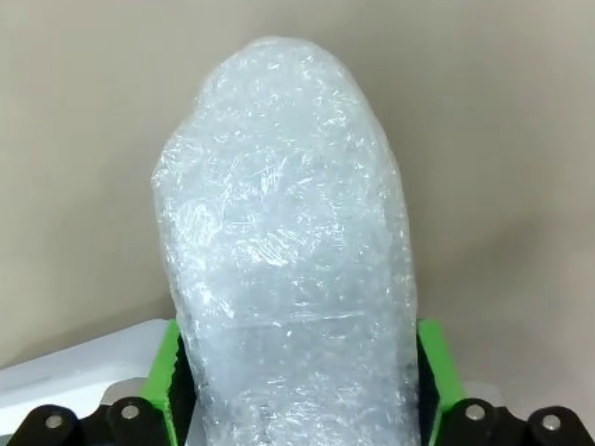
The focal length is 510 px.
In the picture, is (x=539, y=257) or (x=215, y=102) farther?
(x=539, y=257)

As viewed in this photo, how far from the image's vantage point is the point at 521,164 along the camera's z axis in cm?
16.9

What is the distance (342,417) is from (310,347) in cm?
2.0

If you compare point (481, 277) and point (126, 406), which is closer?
point (126, 406)

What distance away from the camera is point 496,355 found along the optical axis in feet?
0.625

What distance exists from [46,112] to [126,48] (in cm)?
4.3

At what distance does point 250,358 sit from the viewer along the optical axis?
4.33 inches

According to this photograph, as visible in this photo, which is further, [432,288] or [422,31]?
[432,288]

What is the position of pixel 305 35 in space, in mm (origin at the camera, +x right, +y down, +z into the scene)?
(3, -64, 165)

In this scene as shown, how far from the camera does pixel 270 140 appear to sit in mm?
102

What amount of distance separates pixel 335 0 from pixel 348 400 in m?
0.126

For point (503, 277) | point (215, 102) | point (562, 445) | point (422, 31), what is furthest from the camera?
point (503, 277)

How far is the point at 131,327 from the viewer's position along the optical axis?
0.656 feet

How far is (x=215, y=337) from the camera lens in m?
0.109

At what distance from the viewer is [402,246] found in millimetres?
107

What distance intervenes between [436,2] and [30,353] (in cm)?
23.0

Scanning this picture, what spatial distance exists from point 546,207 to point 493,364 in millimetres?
67

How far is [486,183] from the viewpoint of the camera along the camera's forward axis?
0.566 ft

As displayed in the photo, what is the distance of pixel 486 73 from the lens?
162 mm

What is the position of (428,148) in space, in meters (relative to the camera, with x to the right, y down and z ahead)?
(0.046, -0.025, 0.171)

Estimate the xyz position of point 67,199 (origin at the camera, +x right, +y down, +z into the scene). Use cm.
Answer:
(-9.3, -0.9, 19.1)

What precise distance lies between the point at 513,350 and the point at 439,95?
0.105 metres

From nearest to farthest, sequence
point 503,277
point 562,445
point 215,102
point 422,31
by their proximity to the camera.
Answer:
point 562,445 → point 215,102 → point 422,31 → point 503,277
